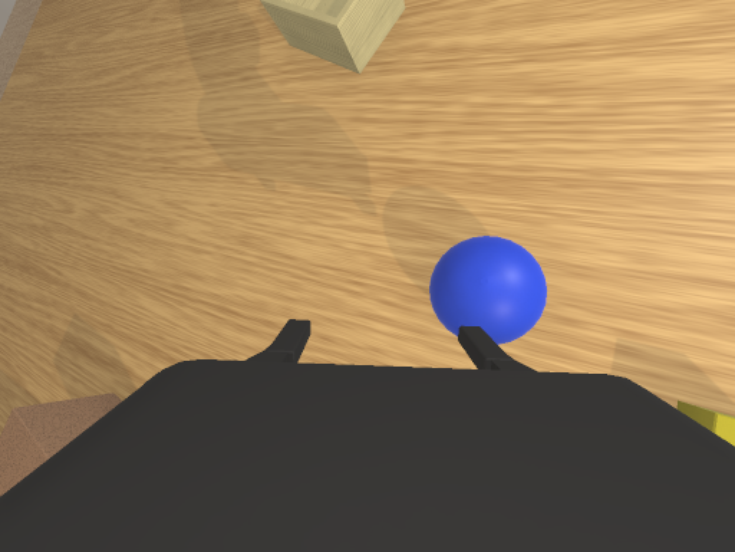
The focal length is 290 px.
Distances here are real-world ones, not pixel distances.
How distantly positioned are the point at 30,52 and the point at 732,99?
1.115 metres

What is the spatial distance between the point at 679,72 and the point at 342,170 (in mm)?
249

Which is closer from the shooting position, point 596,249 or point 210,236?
point 596,249

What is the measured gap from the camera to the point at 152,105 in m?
0.420

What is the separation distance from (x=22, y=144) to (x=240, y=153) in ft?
1.863

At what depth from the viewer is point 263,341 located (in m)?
0.276

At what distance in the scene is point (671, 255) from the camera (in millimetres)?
180

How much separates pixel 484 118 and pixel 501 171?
50 millimetres

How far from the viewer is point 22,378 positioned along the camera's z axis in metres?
0.410

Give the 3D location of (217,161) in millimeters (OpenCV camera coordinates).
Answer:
(-177, -134, 347)

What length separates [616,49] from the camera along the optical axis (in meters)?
0.213

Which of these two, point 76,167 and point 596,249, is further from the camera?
point 76,167

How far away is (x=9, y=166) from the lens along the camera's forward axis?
562mm

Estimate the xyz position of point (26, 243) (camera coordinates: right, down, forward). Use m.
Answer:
(-0.554, -0.053, 0.479)

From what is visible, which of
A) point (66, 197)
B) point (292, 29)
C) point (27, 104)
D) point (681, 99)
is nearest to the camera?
point (681, 99)

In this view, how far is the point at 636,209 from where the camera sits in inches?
7.49

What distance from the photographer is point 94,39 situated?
0.532m

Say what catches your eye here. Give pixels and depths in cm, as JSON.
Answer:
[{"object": "bin", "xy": [336, 35], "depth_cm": 26.1}, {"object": "ball", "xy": [488, 288], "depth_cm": 15.1}]
